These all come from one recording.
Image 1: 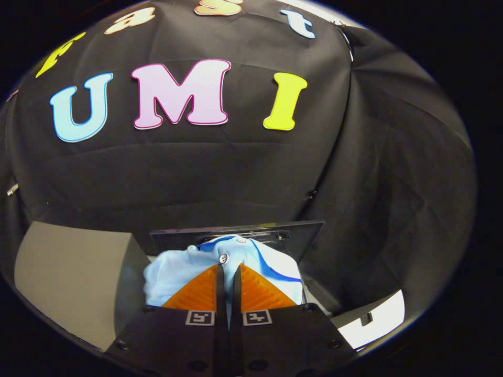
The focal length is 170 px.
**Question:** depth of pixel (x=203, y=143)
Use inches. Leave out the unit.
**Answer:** 25.2

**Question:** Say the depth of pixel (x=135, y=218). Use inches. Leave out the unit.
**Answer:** 28.7

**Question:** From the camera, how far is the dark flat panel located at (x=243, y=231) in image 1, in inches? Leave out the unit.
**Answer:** 12.1

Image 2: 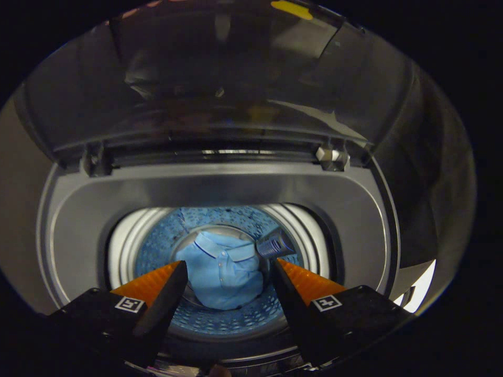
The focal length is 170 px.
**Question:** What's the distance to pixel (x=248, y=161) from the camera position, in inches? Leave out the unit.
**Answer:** 6.0

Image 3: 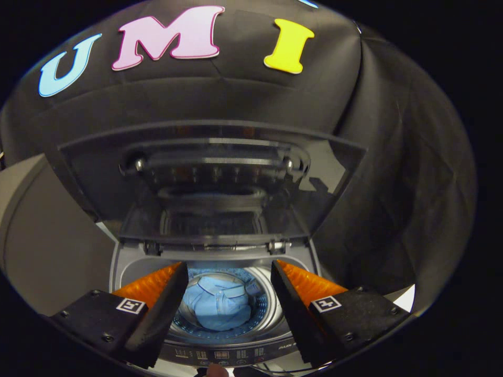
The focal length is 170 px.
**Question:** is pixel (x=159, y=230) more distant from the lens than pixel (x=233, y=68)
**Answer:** no

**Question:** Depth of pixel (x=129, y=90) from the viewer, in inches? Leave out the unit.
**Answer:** 14.4

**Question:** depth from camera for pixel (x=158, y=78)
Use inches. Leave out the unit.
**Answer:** 14.9

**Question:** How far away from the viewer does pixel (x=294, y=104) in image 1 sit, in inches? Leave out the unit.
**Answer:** 25.2

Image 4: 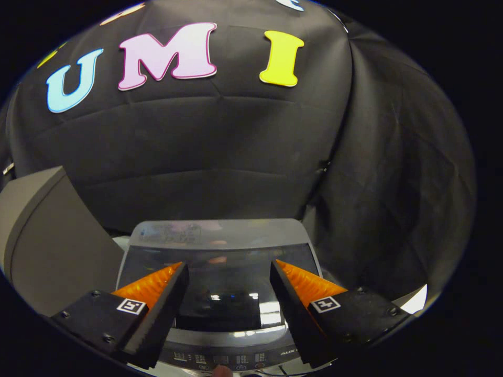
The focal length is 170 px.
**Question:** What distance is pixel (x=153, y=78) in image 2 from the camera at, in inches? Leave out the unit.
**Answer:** 3.0

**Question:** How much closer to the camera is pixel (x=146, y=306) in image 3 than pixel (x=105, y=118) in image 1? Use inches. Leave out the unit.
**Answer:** 14.0

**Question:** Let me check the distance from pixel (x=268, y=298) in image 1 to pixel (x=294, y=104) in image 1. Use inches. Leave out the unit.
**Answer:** 30.0

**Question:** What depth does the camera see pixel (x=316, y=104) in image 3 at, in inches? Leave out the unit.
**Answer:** 24.0

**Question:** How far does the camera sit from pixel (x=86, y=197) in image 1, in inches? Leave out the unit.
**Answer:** 21.6

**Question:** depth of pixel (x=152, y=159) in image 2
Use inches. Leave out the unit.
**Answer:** 5.4

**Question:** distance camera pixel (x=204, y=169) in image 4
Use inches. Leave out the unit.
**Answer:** 27.6

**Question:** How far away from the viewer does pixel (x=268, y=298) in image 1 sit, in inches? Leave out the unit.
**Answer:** 3.2

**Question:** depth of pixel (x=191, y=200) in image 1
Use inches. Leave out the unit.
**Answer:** 30.8

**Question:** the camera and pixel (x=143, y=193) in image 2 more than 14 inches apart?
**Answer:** no

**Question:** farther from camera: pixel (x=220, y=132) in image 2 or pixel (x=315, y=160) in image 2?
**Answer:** pixel (x=315, y=160) in image 2

